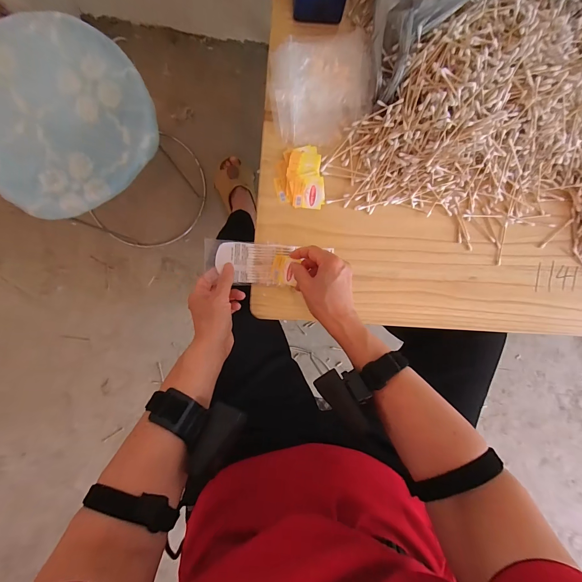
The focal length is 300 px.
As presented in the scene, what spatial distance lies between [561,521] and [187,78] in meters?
1.868

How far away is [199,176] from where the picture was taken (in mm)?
891

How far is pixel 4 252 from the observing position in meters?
0.832

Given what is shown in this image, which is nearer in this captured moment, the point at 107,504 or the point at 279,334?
the point at 107,504

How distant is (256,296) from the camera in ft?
1.461

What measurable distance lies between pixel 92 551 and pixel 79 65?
627 millimetres

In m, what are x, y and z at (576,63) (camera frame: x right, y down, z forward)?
(0.370, -0.295, 0.391)

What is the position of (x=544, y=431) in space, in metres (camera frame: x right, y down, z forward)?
(0.868, 0.483, 1.033)

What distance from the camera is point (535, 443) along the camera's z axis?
1027 mm

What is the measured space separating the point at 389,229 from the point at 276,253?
17.7cm

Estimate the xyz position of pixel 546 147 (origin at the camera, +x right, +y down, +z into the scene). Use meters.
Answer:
(0.370, -0.208, 0.438)

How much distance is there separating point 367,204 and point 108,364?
0.859 metres

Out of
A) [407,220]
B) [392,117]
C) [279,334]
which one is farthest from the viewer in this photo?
[279,334]

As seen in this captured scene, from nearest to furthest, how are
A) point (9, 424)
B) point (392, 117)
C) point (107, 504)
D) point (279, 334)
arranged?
point (107, 504), point (392, 117), point (279, 334), point (9, 424)

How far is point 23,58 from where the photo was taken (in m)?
0.458

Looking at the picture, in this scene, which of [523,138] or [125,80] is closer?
[523,138]

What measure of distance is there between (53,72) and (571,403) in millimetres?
1624

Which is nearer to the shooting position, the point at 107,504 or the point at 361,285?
the point at 107,504

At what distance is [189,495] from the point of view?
40.8 centimetres

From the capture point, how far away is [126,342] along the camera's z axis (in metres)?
0.897

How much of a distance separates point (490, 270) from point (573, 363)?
2.946ft

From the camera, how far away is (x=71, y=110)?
0.480 m

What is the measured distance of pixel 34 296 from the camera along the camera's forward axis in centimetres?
88.6
